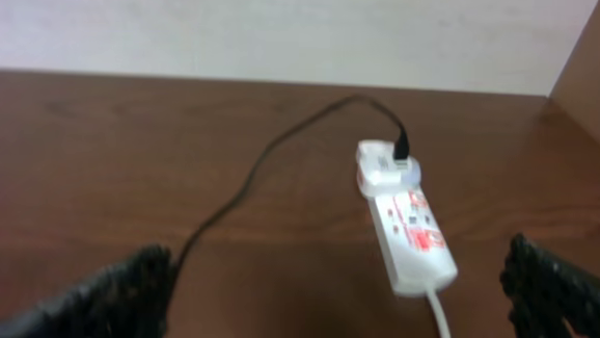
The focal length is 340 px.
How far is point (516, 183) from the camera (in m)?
0.463
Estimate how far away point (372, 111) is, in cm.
56.7
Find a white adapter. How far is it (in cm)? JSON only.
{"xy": [420, 265], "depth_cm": 31.9}
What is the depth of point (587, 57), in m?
0.604
